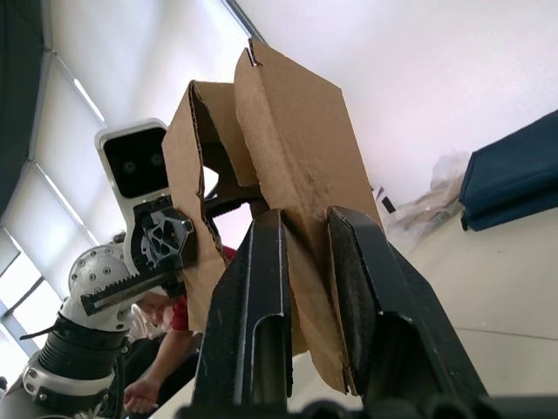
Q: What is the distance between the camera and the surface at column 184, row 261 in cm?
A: 16.4 cm
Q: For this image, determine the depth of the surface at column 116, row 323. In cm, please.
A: 27.5 cm
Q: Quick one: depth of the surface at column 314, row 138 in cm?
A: 11.5 cm
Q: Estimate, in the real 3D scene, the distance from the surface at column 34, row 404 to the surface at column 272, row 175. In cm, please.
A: 28.8 cm
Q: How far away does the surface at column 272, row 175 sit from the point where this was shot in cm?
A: 10.5 cm
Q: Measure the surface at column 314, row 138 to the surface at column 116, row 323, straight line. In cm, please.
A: 24.6 cm
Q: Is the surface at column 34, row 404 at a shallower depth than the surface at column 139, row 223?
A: Nope
